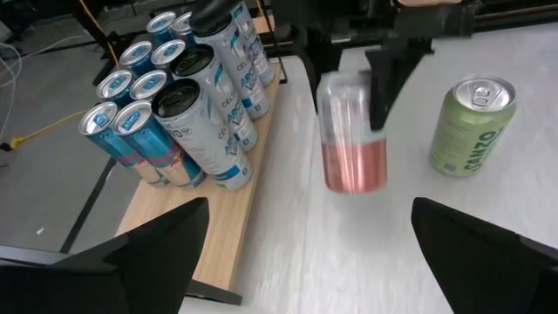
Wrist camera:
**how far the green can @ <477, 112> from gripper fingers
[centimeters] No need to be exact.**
25 centimeters

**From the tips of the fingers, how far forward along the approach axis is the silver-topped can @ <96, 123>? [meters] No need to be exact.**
0.23 meters

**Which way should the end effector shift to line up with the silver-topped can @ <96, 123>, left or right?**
left

